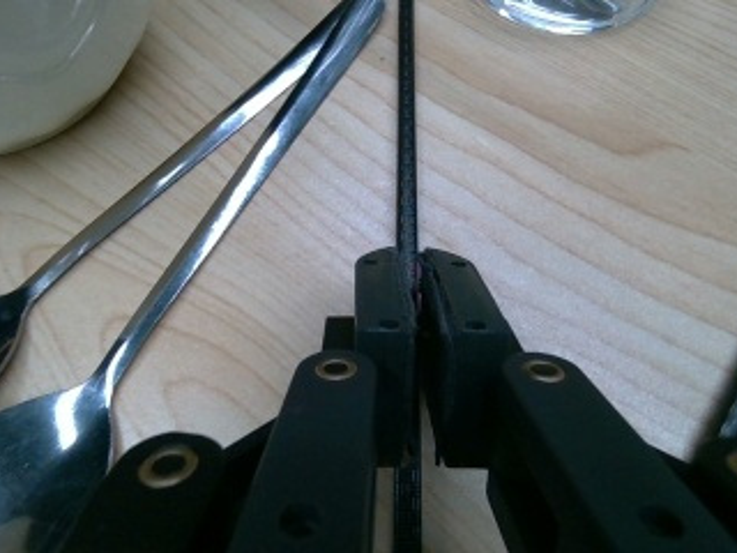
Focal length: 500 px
> I want to know how far the spoons seen at (238,187) is from the camera. Use cm. A rough figure will do. Digits only.
13
> I want to know how far the surface at (270,24) is from the camera. Use cm. A rough figure will do. Digits only.
15
> I want to know how far the surface at (40,300) is from the camera. Use cm. A rough figure will do. Digits only.
11
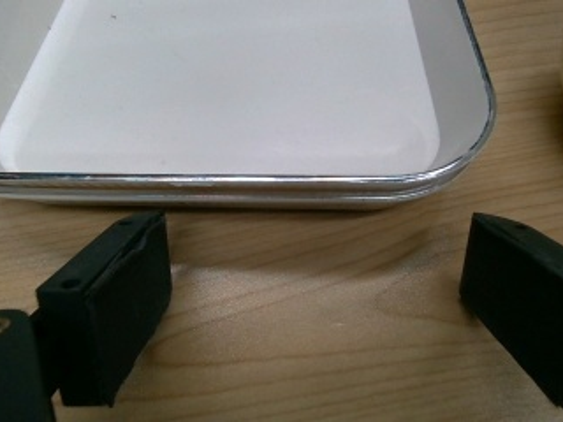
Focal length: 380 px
> I want to know how far the white tray seen at (206,180) is from the camera. Use cm. A rough figure will do. Digits only.
9
> I want to know how far the surface at (505,180) is from the camera. Use cm. A rough figure will do. Digits only.
12
> I want to know how far the surface at (226,301) is from the camera. Use cm. A rough figure will do. Digits only.
10
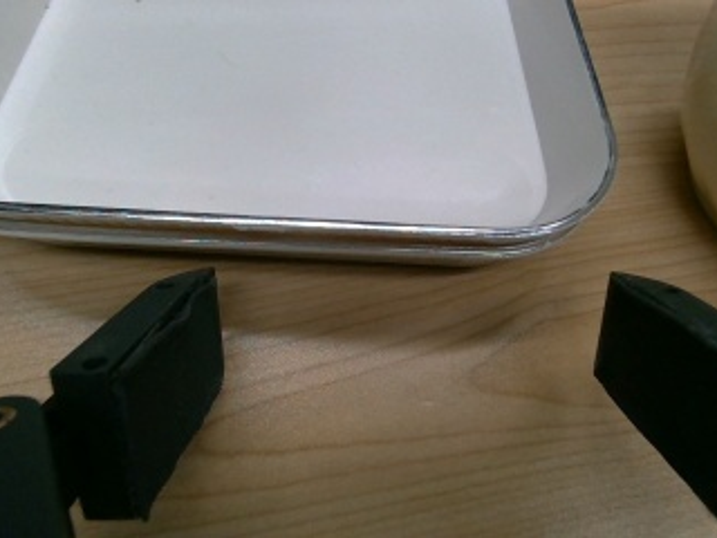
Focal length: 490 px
> I want to know how far the surface at (117,162) is from the camera. Use cm. A rough figure will do. Digits only.
12
> I want to know how far the white square tray seen at (258,124) is from the camera. Use cm. A rough figure will do. Digits only.
13
> I want to know how far the surface at (263,370) is from the camera. Use cm. A rough figure will do. Digits only.
10
